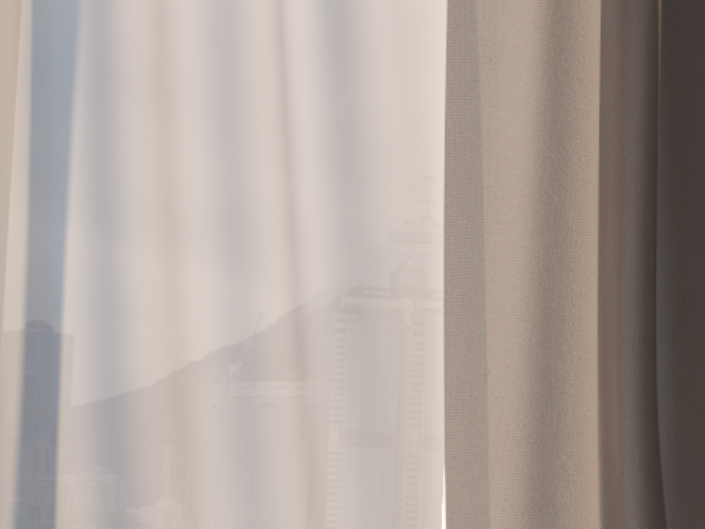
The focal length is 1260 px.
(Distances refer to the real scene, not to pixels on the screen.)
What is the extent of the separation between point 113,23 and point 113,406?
1.63 ft

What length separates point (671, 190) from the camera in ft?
6.41

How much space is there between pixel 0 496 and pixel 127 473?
6.6 inches

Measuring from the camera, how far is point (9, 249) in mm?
1580

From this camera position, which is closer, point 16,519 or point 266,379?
point 16,519

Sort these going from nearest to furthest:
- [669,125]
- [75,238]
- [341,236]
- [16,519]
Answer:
[16,519], [75,238], [341,236], [669,125]

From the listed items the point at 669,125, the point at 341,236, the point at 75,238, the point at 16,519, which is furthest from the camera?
the point at 669,125

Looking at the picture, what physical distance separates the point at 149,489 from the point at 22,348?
248mm

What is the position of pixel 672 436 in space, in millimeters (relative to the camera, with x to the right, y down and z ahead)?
(496, 267, 1911)

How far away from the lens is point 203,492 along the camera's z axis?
1727 mm

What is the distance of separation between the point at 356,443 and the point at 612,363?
1.36 ft

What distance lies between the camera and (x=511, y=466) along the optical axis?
1.86 m

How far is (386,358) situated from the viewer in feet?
5.96

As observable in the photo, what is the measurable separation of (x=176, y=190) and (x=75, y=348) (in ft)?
0.81

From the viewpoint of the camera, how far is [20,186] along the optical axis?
1593mm

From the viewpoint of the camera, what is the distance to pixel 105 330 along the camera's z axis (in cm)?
168

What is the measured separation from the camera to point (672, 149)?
1.96 m

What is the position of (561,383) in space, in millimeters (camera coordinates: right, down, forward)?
(308, 176, 1831)

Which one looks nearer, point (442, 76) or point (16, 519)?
point (16, 519)

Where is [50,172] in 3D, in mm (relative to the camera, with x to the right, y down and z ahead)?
(-388, -120, 1683)

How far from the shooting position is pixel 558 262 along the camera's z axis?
185 centimetres

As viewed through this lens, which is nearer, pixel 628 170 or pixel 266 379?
pixel 266 379

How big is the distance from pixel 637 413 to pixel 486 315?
0.86 ft
